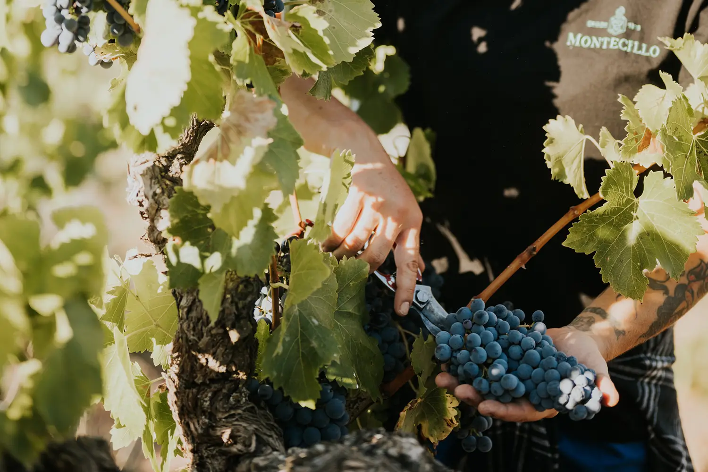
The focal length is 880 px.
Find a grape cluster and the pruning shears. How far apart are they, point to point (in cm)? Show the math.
Grape cluster: pixel (515, 361), depth ≈ 88.3 cm
Pruning shears: pixel (420, 302), depth ≈ 95.7 cm
Offset across the image ≈ 10.5 cm
Depth offset = 95.7 - 88.3 = 7.4 cm
Distance = √(offset across the image² + depth offset²) = √(10.5² + 7.4²) = 12.8 cm
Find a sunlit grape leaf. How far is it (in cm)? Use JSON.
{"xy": [304, 326], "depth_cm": 79.7}
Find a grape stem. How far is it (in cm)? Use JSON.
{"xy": [541, 243], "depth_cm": 97.3}
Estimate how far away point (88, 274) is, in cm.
64.2
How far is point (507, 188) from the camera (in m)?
1.273
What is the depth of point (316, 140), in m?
1.046
